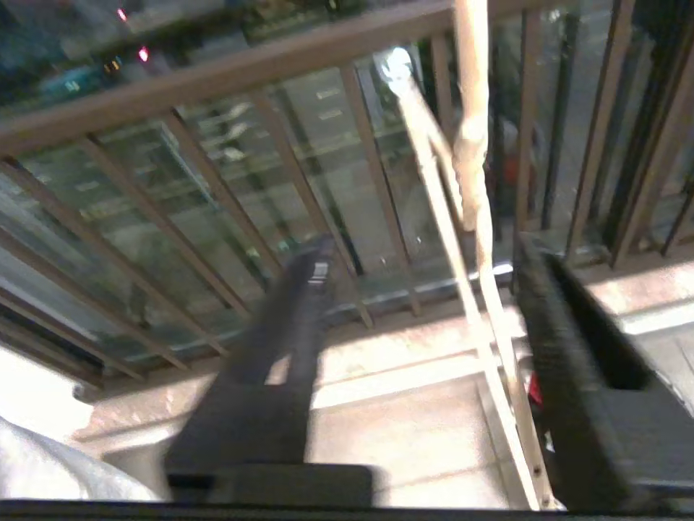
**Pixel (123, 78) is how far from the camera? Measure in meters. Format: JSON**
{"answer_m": 0.638}

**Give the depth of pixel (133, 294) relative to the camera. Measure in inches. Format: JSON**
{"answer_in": 41.0}

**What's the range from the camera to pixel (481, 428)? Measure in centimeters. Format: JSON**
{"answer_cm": 132.3}

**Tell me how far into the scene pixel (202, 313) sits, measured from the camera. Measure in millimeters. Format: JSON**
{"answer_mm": 1142}

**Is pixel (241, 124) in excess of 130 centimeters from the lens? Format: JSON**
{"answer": false}

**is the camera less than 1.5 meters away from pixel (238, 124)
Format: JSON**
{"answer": true}

